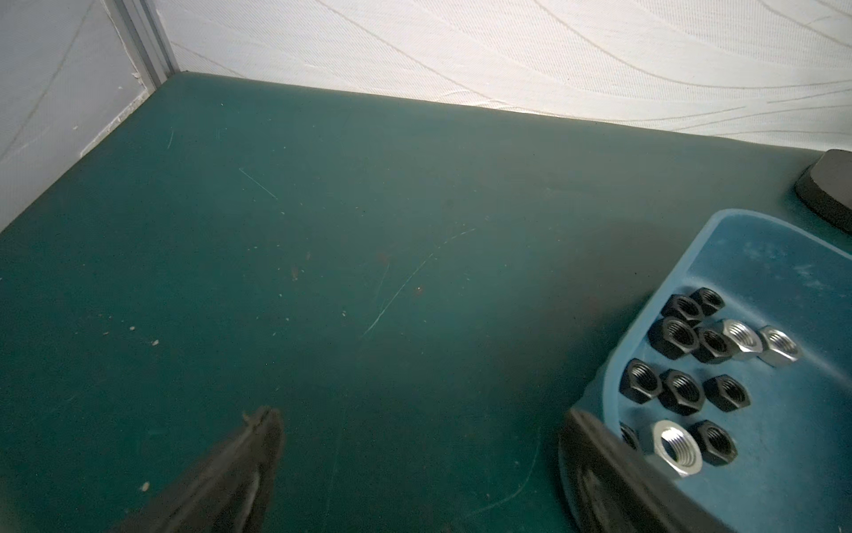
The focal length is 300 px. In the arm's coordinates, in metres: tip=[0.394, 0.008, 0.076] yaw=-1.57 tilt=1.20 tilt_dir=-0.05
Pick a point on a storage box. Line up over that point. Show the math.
Storage box: at (760, 258)
Where the gripper would land: (404, 464)
Error right in the image ≈ 0.245 m
Error up in the image ≈ 0.114 m
Image right, in the arm's axes = (cos(yaw), sin(yaw)) = (cos(-1.57), sin(-1.57)) = (0.001, -1.000)
Image up, in the arm's axes = (-sin(yaw), cos(yaw)) = (1.000, 0.001)
Move = error right × image right + error up × image up = 0.245 × (0.001, -1.000) + 0.114 × (1.000, 0.001) = (0.114, -0.245) m
Target = tip + move = (0.394, 0.008) + (0.114, -0.245) = (0.508, -0.237) m
Distance to move = √(0.114² + (-0.245)²) = 0.270 m
Lined up before moving (within 0.02 m)? 0.270 ≥ 0.02, so no
